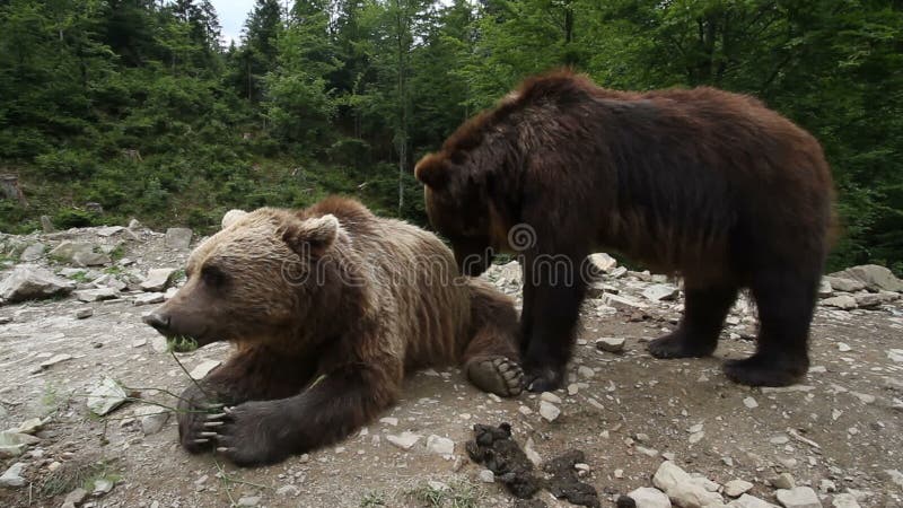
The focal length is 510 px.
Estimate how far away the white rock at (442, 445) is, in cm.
259.8
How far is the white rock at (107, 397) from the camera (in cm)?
298.2
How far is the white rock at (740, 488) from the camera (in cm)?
257.8
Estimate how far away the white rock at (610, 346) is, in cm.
410.9
